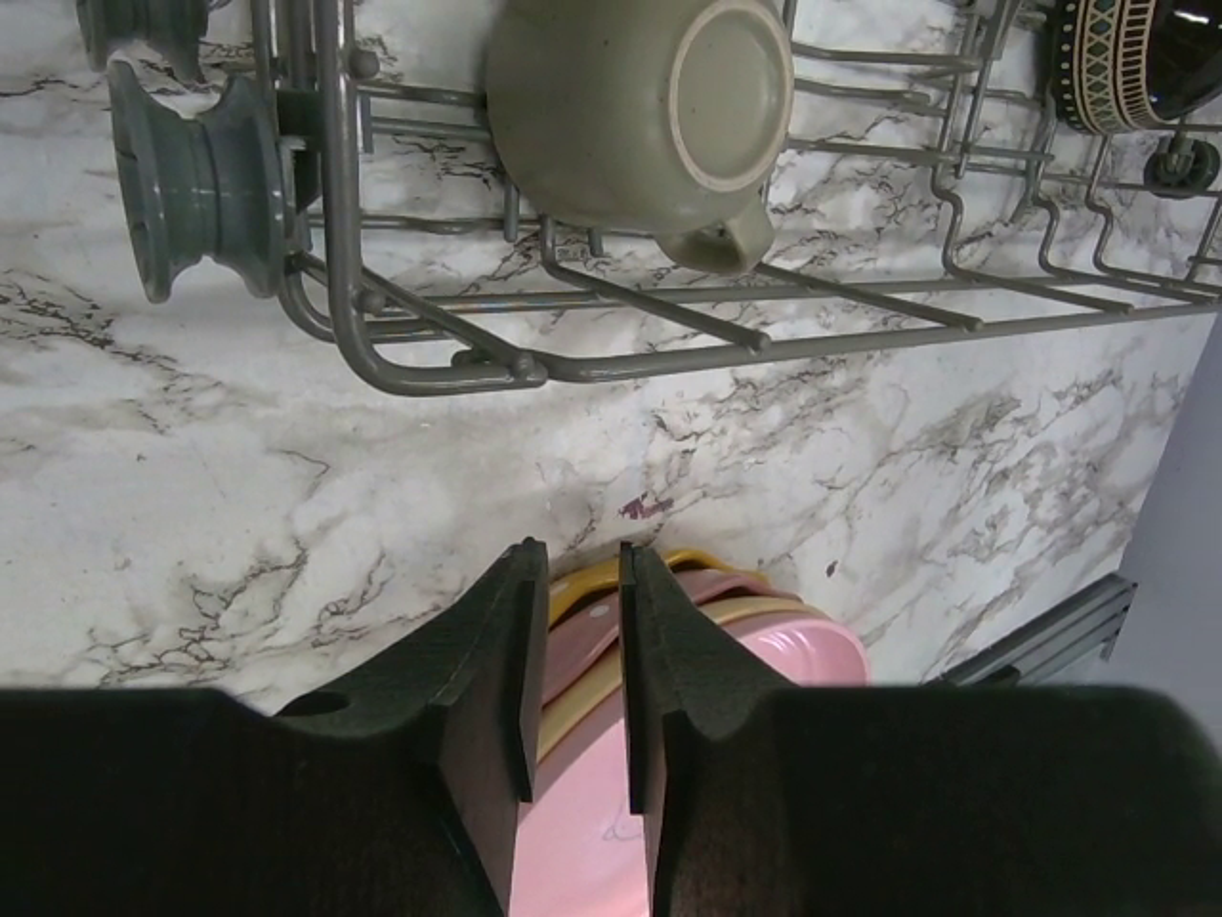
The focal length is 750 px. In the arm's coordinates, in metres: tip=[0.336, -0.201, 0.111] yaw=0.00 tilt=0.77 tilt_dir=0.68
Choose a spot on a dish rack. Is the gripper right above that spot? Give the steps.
Dish rack: pixel (302, 128)
Where the gripper would land: (400, 426)
Offset right in the picture: about -0.040 m
Offset up in the picture: about 0.079 m
Picture right, in the arm's axes = (cos(yaw), sin(yaw)) = (cos(0.00), sin(0.00)) = (1.000, 0.000)
Picture up, in the arm's axes = (-sin(yaw), cos(yaw)) = (0.000, 1.000)
Move = offset right * picture right + offset up * picture up = -0.040 * (1.000, 0.000) + 0.079 * (0.000, 1.000) = (-0.040, 0.079) m
Goal = tip + move = (0.336, -0.201) + (-0.040, 0.079) = (0.296, -0.122) m
Distance to move = sqrt((-0.040)^2 + 0.079^2) = 0.089 m
Lined up (within 0.02 m)? 0.089 >= 0.02, so no
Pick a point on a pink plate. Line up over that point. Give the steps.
Pink plate: pixel (579, 868)
Where the gripper would land: (400, 426)
Offset right in the picture: about 0.032 m
Offset up in the picture: about -0.172 m
Picture right, in the arm's axes = (cos(yaw), sin(yaw)) = (cos(0.00), sin(0.00)) = (1.000, 0.000)
Picture up, in the arm's axes = (-sin(yaw), cos(yaw)) = (0.000, 1.000)
Move = offset right * picture right + offset up * picture up = 0.032 * (1.000, 0.000) + (-0.172) * (0.000, 1.000) = (0.032, -0.172) m
Goal = tip + move = (0.336, -0.201) + (0.032, -0.172) = (0.368, -0.373) m
Distance to move = sqrt(0.032^2 + (-0.172)^2) = 0.175 m
Already lined up (within 0.02 m)? 0.175 >= 0.02, so no
